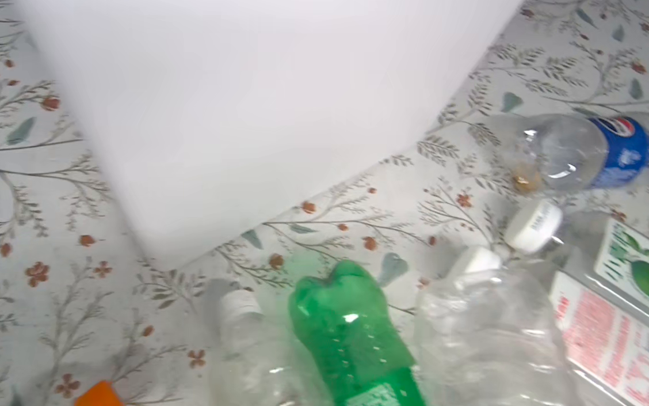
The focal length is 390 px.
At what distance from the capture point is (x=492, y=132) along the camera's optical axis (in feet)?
1.333

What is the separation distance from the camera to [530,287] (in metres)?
0.273

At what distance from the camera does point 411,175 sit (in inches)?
14.21

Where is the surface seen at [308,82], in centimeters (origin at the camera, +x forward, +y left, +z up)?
(19.0, 0.9, 5.3)

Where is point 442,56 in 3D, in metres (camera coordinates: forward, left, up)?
(0.260, -0.069, 0.083)

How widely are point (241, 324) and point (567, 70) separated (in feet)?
1.434

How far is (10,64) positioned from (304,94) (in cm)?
31.2

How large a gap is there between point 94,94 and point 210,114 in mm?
51

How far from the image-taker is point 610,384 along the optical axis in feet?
0.848

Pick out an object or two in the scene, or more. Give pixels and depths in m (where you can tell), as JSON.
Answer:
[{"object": "clear bottle", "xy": [255, 383]}, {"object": "green bottle", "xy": [352, 341], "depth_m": 0.226}]

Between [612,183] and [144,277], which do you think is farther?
[612,183]

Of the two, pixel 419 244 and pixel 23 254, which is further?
pixel 419 244

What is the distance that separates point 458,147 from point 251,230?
0.689ft

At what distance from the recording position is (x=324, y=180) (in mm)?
309

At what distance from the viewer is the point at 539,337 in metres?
0.243

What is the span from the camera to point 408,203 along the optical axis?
346 mm

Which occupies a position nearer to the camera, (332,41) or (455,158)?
(332,41)

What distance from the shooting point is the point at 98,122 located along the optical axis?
0.427 feet
